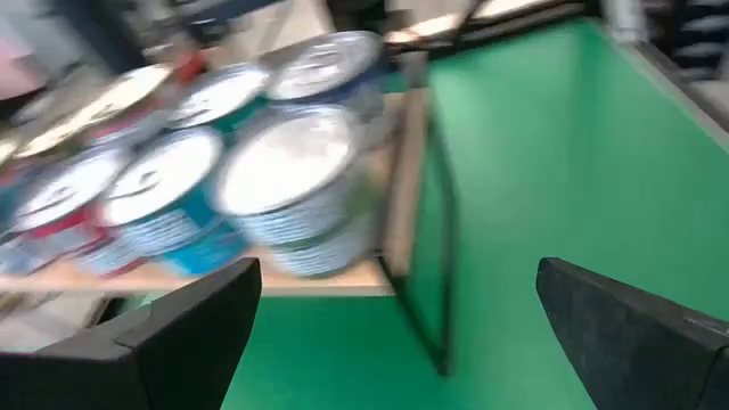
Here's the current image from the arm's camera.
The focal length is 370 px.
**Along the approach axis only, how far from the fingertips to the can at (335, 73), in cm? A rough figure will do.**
17 centimetres

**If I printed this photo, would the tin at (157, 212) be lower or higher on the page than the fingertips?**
higher

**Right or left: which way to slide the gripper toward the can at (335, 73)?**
left

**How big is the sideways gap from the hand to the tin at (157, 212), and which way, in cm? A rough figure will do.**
left 13 centimetres

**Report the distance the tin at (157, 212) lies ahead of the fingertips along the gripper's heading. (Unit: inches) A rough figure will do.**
4 inches

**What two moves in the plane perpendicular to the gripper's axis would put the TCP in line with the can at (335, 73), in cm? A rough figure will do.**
left 3 centimetres; up 6 centimetres

